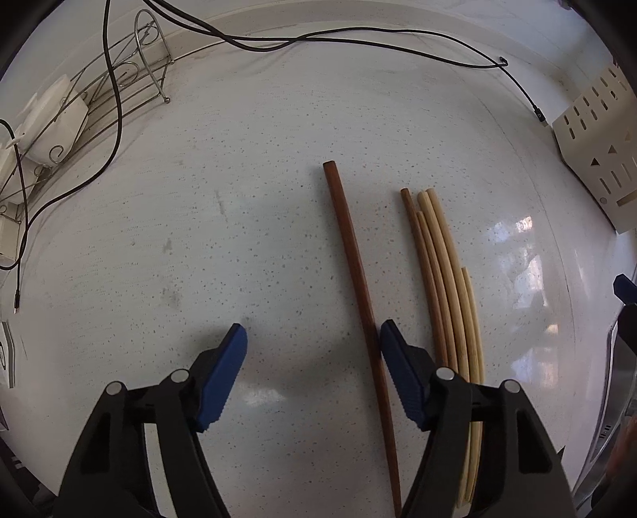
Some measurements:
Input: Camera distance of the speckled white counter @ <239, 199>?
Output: 139 mm from the camera.
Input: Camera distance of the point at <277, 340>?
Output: 125 mm from the camera.
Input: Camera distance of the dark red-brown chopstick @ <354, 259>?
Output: 132 mm from the camera.
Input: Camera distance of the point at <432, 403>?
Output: 64 mm from the camera.
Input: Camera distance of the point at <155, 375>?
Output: 119 mm from the camera.
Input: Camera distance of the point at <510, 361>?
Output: 121 mm from the camera.
